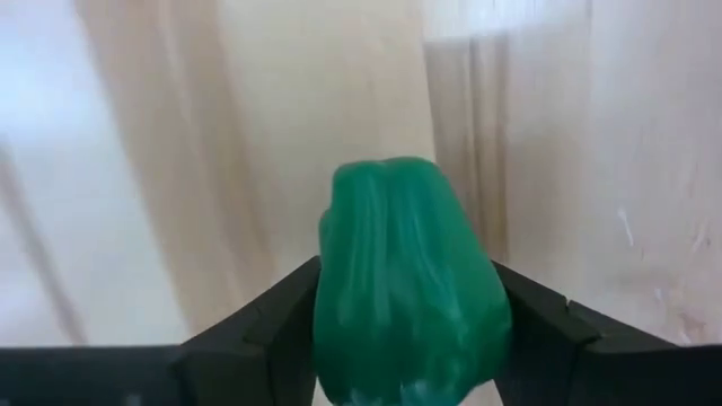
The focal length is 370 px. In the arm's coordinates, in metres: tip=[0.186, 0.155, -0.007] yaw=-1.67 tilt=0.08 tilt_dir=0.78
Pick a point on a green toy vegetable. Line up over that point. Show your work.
Green toy vegetable: at (407, 281)
Where the gripper would land: (397, 268)
Error right in the picture ≈ 0.001 m
Error up in the picture ≈ 0.015 m (as if seen from straight overhead; perspective puts the point's pixel below the landing spot)
Picture right, in the arm's axes = (cos(yaw), sin(yaw)) = (cos(-1.67), sin(-1.67)) = (-0.099, -0.995)
Picture up, in the arm's axes = (-sin(yaw), cos(yaw)) = (0.995, -0.099)
Move = error right × picture right + error up × picture up = 0.001 × (-0.099, -0.995) + 0.015 × (0.995, -0.099) = (0.015, -0.002) m
New position = tip + move = (0.186, 0.155) + (0.015, -0.002) = (0.201, 0.153) m
Distance to move = √(0.015² + (-0.002)²) = 0.015 m
Lined up to begin with (within 0.02 m)? 0.015 < 0.02, so yes
